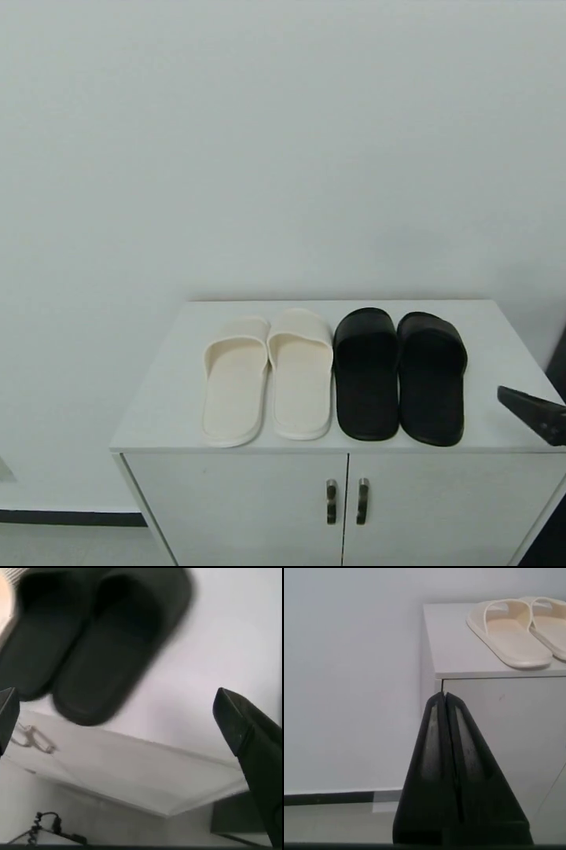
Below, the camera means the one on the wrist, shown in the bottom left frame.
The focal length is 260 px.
<question>Between point 48,686 and point 198,648, what's the distance?
A) 20.2 cm B) 32.3 cm C) 7.9 cm D) 12.6 cm</question>
<answer>A</answer>
<question>How far away does point 50,690 sit from the point where this was shot?
A) 59.6 cm B) 33.0 cm</question>
<answer>B</answer>
<question>What's the distance to point 218,655 from the camera position?
A) 184.1 cm B) 35.1 cm C) 105.9 cm D) 61.0 cm</question>
<answer>B</answer>
